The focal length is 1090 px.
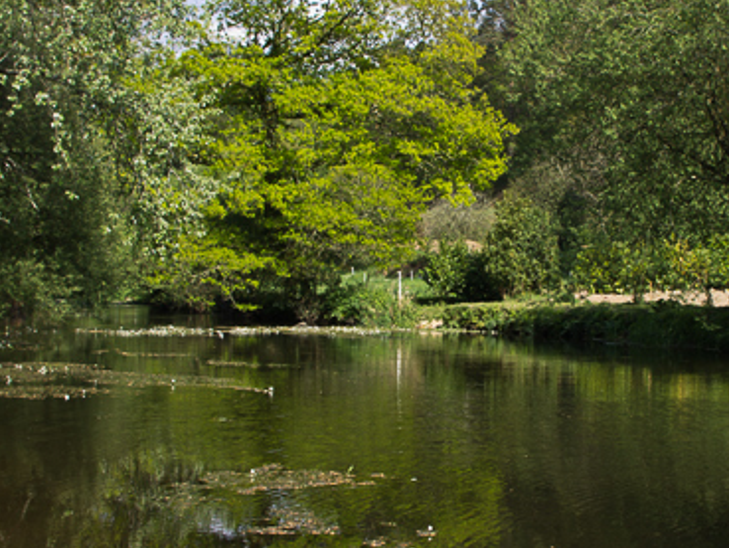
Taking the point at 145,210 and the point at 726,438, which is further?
the point at 145,210

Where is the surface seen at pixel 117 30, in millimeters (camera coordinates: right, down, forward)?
(-3152, -3152, 14794)

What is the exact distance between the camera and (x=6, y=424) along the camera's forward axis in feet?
43.6

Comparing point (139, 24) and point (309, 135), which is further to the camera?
point (309, 135)

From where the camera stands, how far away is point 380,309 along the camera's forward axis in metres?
33.1

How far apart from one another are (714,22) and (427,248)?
2033cm

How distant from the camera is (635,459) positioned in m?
10.7

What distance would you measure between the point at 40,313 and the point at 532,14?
26803 mm

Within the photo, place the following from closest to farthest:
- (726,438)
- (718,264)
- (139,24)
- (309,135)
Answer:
(726,438)
(139,24)
(718,264)
(309,135)

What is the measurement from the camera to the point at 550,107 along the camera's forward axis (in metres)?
25.7

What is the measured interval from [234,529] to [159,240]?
817 cm

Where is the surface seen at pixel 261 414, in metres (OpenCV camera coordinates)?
(-1.27, 1.78, 14.17)

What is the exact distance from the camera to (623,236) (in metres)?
25.5

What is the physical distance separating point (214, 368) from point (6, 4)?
321 inches

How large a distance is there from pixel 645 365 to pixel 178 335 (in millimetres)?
13671

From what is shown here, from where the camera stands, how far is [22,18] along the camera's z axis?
47.5 feet

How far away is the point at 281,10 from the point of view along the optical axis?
3217 centimetres

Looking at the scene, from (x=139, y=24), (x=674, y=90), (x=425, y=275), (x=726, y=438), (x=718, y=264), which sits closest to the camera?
(x=726, y=438)

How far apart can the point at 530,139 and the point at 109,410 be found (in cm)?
3170

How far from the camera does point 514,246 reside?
3573 centimetres

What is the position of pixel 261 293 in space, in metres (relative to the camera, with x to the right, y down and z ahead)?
(-3.17, 0.63, 35.40)

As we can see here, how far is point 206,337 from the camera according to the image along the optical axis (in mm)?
29250

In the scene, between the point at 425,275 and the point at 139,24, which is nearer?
the point at 139,24
